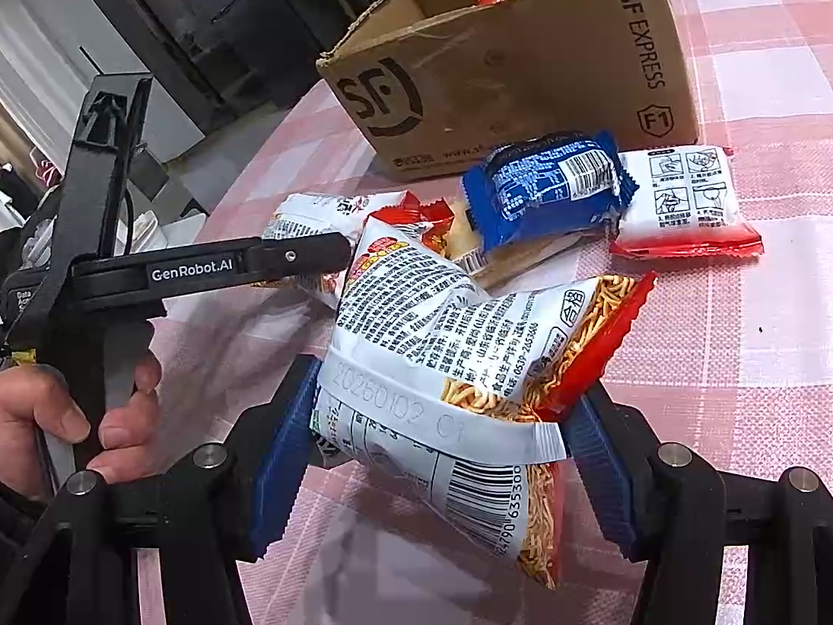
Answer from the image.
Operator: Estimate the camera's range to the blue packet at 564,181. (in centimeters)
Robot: 17.9 cm
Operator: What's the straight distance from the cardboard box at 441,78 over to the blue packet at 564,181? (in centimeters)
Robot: 10.0 cm
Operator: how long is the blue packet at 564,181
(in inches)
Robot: 2.6 in
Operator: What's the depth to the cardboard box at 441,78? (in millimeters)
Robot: 239 mm
